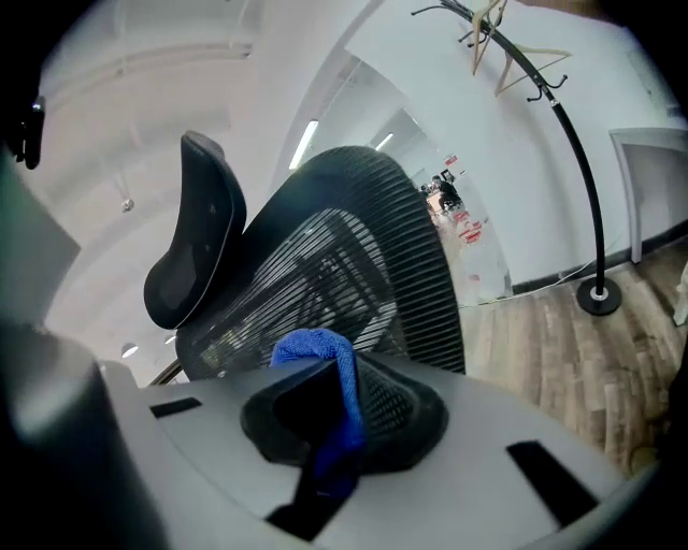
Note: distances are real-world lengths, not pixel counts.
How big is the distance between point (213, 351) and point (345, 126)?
3597 mm

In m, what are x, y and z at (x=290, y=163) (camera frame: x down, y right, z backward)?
(-1.355, -0.711, -1.747)

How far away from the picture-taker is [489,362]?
0.66 meters

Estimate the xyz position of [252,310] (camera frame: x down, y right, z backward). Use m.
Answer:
(0.043, -0.107, -0.164)

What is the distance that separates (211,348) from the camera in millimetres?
198

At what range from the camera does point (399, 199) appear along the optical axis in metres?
0.09

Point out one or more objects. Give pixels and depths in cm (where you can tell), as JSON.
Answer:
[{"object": "mesh", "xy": [345, 258]}, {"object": "cloth", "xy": [317, 349], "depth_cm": 9.8}]

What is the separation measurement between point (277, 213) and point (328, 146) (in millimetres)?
3634

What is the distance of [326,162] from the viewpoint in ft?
0.35

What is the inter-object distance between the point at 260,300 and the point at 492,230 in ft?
4.74

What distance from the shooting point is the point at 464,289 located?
132.2 cm

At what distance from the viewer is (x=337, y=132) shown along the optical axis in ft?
8.29

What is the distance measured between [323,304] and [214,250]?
12.6 centimetres

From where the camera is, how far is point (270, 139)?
4.567ft

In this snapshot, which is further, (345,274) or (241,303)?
(241,303)

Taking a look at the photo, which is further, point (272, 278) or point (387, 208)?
point (272, 278)

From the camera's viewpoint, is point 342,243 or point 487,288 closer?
point 342,243

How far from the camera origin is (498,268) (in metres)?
0.93
